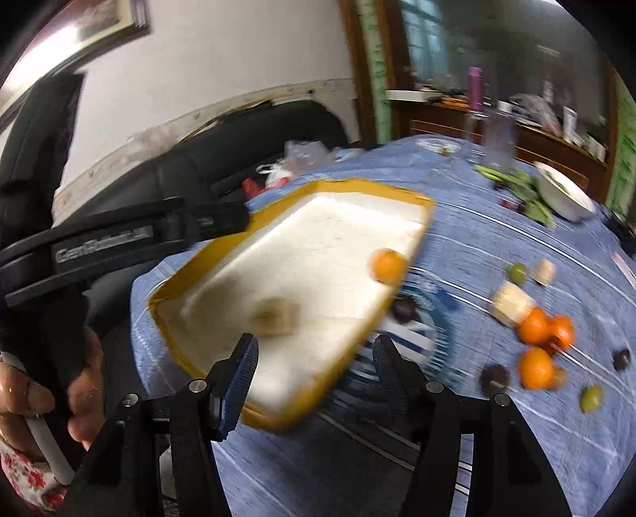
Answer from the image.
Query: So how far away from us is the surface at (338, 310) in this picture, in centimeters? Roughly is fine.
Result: 22 centimeters
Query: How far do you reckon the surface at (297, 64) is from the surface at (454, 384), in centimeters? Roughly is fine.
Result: 165 centimeters
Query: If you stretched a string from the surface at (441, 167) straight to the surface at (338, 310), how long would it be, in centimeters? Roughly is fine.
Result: 41 centimeters
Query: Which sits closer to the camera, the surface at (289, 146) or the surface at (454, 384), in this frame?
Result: the surface at (454, 384)
